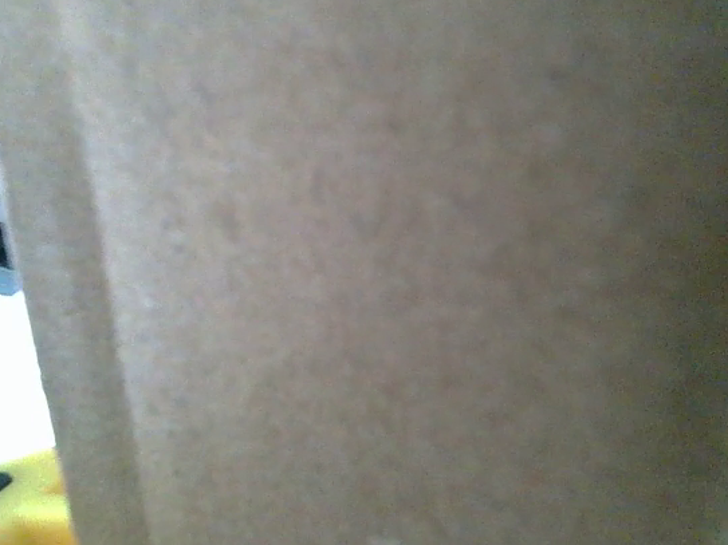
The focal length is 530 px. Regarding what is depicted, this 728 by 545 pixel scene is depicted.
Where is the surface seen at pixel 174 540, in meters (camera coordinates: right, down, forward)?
(-0.020, 0.028, 0.055)

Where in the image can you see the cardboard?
(417, 267)

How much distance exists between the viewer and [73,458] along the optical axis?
2.13 inches

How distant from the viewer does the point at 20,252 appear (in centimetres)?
5.2

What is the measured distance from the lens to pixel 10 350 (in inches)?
15.77

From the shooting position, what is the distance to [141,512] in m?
0.06

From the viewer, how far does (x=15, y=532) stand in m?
0.06

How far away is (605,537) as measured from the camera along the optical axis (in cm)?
5.5

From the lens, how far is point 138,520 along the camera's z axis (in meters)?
0.06

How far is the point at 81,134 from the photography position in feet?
0.17
